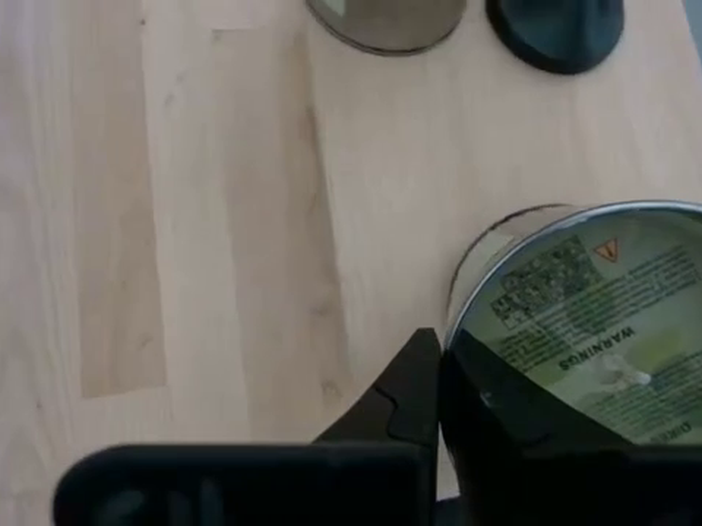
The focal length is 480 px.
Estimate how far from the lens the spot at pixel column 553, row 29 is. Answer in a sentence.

The distance from the camera to the spot at pixel column 553, row 29 is 36.2 centimeters.

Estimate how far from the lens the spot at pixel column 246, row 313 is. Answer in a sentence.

The distance from the camera to the spot at pixel column 246, row 313 is 31.2 centimeters.

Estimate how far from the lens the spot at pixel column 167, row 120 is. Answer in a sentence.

The distance from the camera to the spot at pixel column 167, row 120 is 33.0 centimeters.

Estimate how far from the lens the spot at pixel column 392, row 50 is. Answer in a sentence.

The distance from the camera to the spot at pixel column 392, row 50 is 35.7 centimeters.

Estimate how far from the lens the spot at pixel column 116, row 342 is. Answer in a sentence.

The distance from the camera to the spot at pixel column 116, row 342 is 30.2 centimeters.

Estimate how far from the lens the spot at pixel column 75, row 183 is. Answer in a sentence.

The distance from the camera to the spot at pixel column 75, row 183 is 31.6 centimeters.

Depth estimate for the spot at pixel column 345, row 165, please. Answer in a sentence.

The spot at pixel column 345, row 165 appears at a camera distance of 33.6 centimeters.

